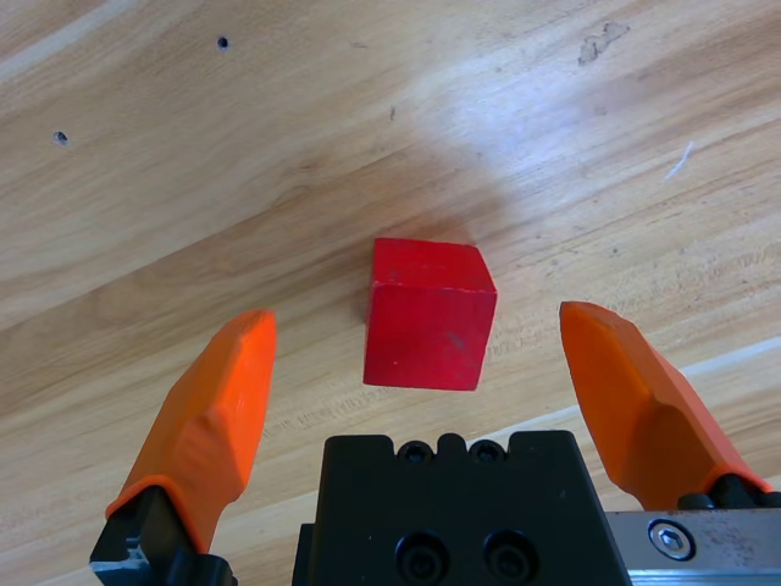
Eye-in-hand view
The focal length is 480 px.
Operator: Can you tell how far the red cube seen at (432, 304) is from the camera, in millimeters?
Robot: ~148 mm
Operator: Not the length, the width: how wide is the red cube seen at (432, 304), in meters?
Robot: ~0.039 m
